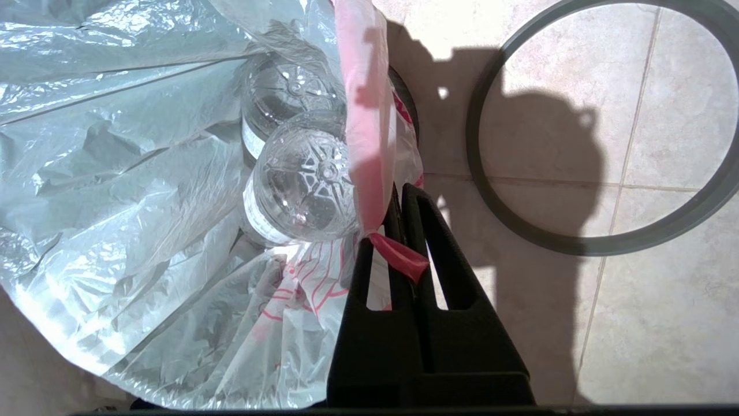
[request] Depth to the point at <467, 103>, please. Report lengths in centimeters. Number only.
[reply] 38.5
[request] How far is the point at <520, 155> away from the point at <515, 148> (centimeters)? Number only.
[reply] 0.9
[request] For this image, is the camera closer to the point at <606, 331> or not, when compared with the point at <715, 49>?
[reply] no
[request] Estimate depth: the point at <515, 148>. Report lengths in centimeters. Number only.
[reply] 38.7
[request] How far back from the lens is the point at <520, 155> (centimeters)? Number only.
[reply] 38.8
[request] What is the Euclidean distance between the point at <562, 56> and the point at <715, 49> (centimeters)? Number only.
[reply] 12.5
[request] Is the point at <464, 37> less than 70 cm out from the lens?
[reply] yes
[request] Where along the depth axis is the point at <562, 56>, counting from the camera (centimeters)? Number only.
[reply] 35.0
